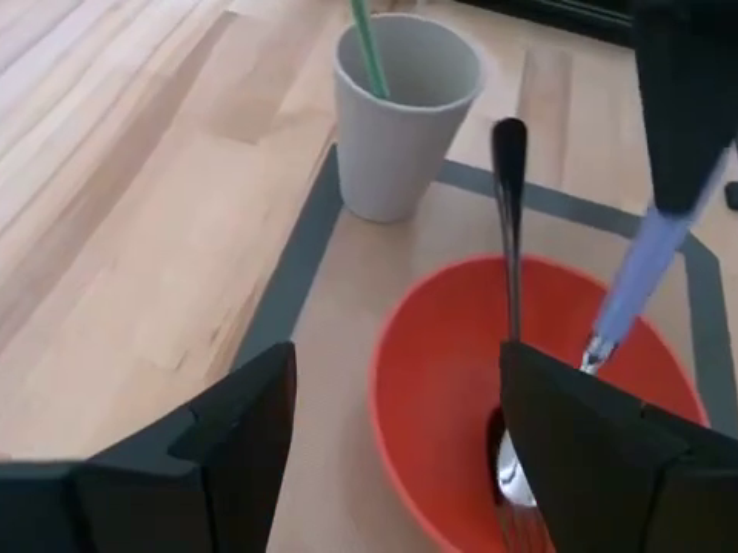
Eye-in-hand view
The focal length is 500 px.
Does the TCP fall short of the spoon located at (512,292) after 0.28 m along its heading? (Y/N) N
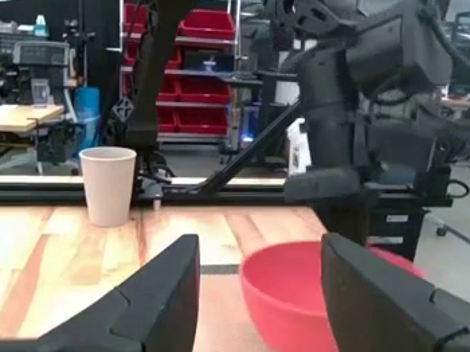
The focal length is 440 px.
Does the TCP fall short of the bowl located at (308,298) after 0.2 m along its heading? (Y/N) Y
